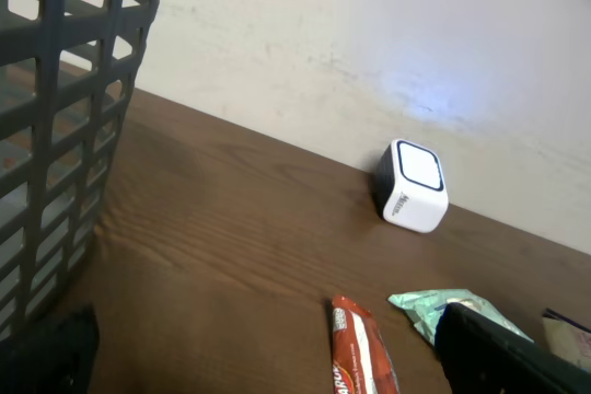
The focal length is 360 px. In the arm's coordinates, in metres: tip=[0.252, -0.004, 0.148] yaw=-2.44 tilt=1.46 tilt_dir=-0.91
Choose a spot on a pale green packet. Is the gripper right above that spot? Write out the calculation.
Pale green packet: at (424, 304)
Going straight down, the gripper lands: below the image
Error right in the image ≈ 0.225 m
Error up in the image ≈ 0.181 m
Image right, in the arm's axes = (cos(yaw), sin(yaw)) = (cos(-2.44), sin(-2.44)) = (-0.764, -0.645)
Image up, in the arm's axes = (-sin(yaw), cos(yaw)) = (0.645, -0.764)
Move = error right × image right + error up × image up = 0.225 × (-0.764, -0.645) + 0.181 × (0.645, -0.764) = (-0.055, -0.283) m
New position = tip + move = (0.252, -0.004) + (-0.055, -0.283) = (0.197, -0.287) m
Distance to move = √((-0.055)² + (-0.283)²) = 0.288 m
Lined up (within 0.02 m)? 0.288 ≥ 0.02, so no
